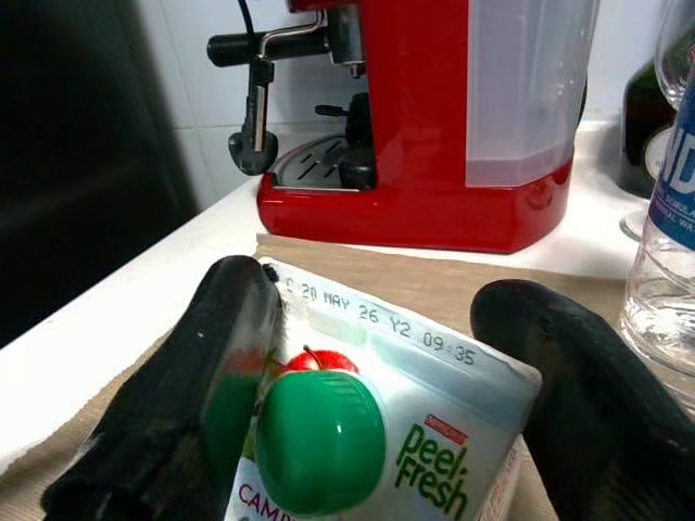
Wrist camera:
<question>distance camera the point at x=405, y=30
Answer in inches.</question>
<answer>Around 10.2 in.</answer>
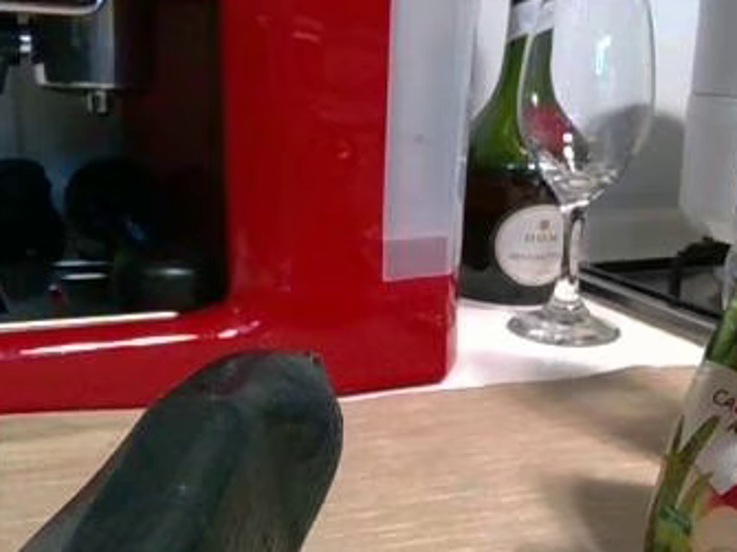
<question>distance camera the point at x=575, y=262
Answer in inches.</question>
<answer>Around 20.0 in.</answer>
